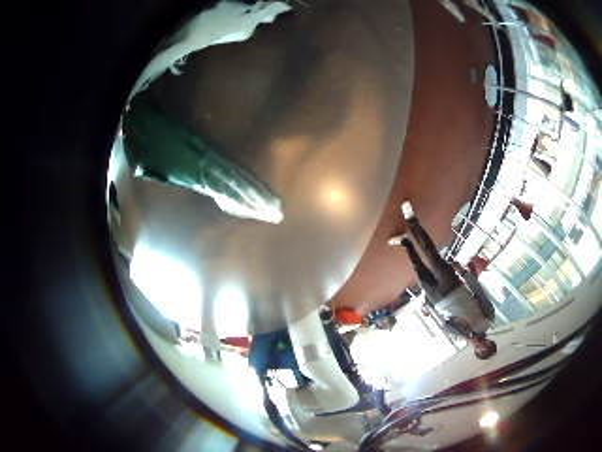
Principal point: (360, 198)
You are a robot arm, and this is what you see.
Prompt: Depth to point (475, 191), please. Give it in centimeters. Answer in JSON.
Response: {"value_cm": 233.9}

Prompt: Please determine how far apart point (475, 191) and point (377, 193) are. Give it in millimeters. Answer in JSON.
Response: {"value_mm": 3183}

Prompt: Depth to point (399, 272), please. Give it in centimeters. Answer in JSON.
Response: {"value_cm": 258.3}

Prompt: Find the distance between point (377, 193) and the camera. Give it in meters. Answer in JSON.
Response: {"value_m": 0.110}

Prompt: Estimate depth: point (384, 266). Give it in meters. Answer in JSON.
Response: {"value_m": 2.110}

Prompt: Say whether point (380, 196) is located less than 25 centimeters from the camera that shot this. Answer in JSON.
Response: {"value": true}

